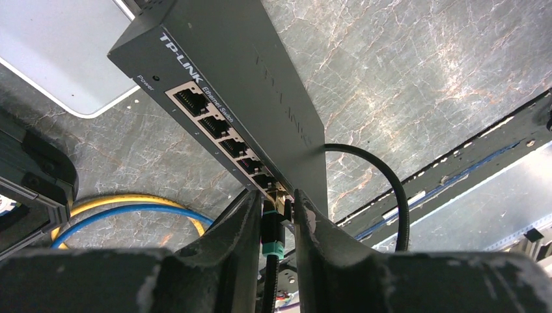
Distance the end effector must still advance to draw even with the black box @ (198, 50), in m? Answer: Still 0.01m.
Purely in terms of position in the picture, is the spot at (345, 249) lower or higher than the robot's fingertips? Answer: The spot at (345, 249) is lower in the picture.
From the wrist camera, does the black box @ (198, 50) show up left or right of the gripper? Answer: Left!
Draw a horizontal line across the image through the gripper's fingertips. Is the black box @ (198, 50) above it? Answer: Yes.
